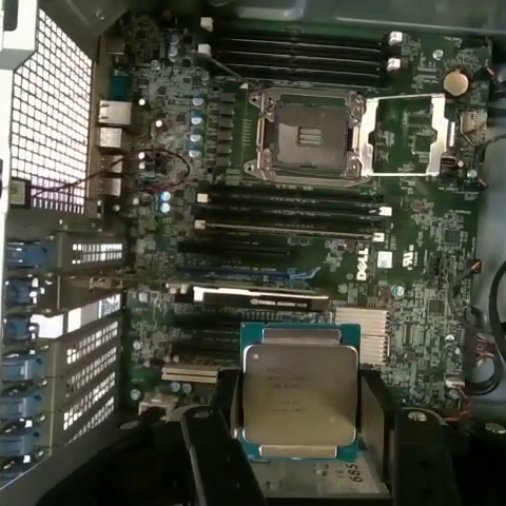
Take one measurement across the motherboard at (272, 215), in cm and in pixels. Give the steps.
Real size ≈ 29.3 cm
Endpoints: (120, 211), (476, 222)
Size in the image = √((476 - 120)² + (222 - 211)²) = 356 px
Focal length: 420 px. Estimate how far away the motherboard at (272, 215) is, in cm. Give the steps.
Depth = focal length × real size / size in the image = 420 × 29.3 / 356 = 34.6 cm
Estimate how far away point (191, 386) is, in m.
0.340
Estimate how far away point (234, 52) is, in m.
0.334
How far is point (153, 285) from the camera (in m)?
0.279
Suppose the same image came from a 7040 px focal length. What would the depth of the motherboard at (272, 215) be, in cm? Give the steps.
Depth = focal length × real size / size in the image = 7040 × 29.3 / 356 = 579.4 cm
